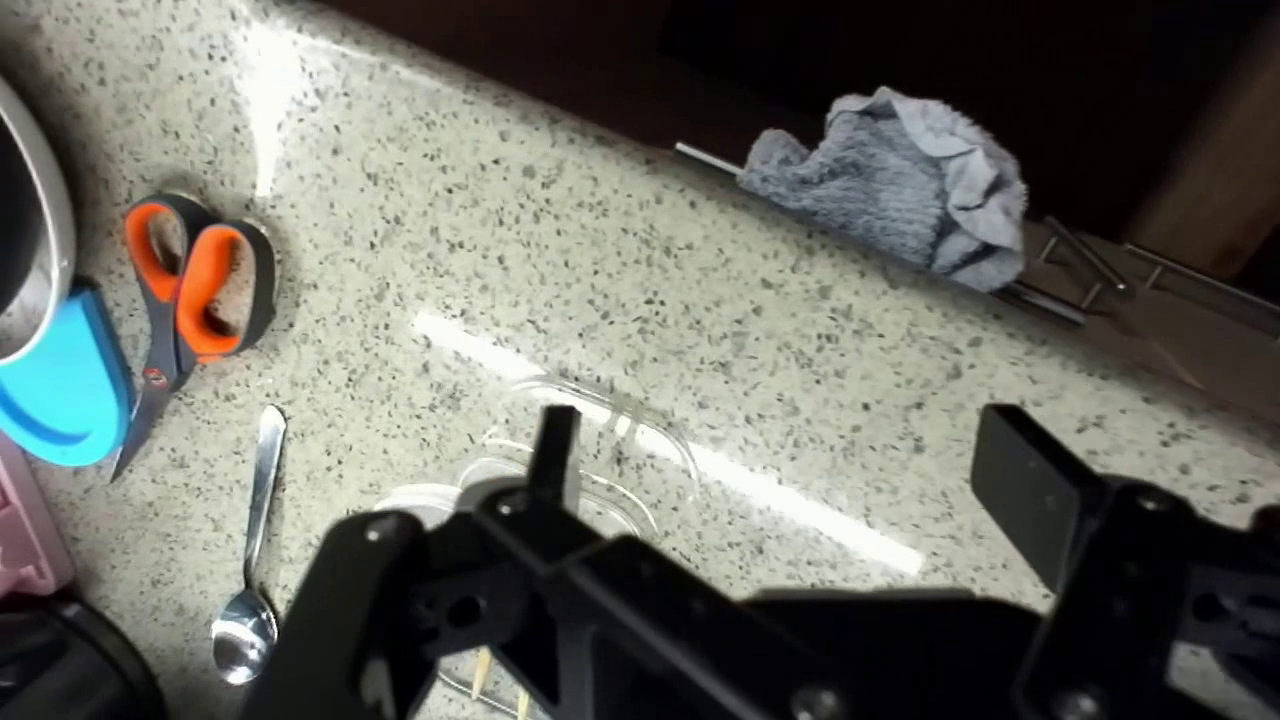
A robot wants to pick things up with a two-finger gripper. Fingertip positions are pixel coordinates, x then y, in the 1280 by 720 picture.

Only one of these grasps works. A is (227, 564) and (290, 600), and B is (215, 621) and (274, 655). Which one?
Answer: B

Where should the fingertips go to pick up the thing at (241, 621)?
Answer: [[209, 609], [283, 650]]

